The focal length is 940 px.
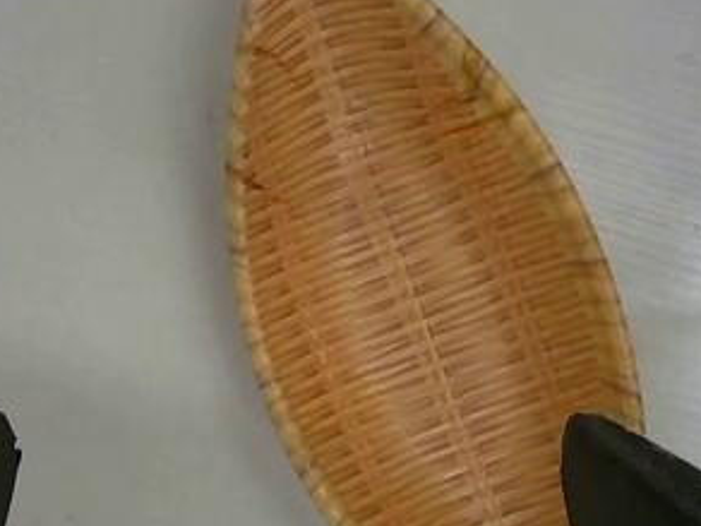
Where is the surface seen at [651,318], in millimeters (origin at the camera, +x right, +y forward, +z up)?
(98, 305, -18)

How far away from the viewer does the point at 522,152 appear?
0.276 m

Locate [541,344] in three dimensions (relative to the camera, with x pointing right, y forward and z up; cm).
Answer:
(5.9, 28.9, -2.5)

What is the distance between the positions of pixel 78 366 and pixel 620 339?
171mm

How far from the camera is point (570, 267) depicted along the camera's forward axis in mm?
279

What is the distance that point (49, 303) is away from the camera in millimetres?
306

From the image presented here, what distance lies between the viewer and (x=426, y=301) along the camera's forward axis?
0.969 ft

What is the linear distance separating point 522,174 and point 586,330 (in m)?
0.050

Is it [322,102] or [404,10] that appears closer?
[404,10]

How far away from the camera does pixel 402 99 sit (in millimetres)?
288

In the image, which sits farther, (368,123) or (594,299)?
(368,123)

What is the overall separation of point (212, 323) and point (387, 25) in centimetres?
10.8

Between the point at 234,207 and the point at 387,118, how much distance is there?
0.058 meters

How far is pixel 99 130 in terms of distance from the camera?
12.14 inches

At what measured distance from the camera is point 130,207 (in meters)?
0.307

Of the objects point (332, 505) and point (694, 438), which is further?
point (694, 438)

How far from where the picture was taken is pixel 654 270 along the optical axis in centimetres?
30.6

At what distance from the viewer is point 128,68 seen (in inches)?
12.17

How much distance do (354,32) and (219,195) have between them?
68 mm

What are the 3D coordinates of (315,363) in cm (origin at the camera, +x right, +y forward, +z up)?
(-1.1, 28.5, -3.1)

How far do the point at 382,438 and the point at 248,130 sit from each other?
102 millimetres
